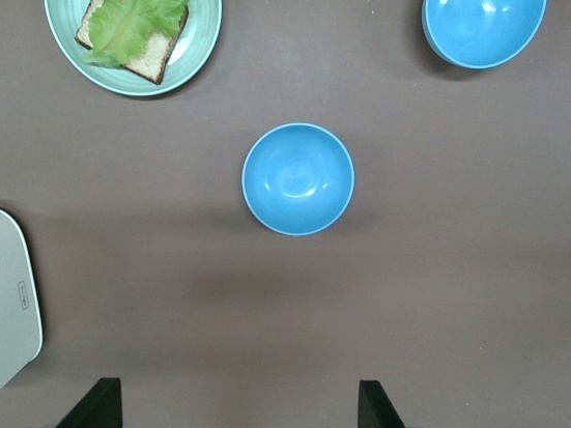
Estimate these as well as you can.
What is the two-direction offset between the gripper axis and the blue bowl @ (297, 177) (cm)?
4.8 centimetres to the right; 10.6 centimetres up
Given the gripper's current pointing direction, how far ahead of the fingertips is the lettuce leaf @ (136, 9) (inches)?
12.1 inches
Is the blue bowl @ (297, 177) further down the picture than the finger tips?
no
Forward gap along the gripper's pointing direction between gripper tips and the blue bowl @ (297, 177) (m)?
0.360 metres
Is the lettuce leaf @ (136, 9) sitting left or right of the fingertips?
left
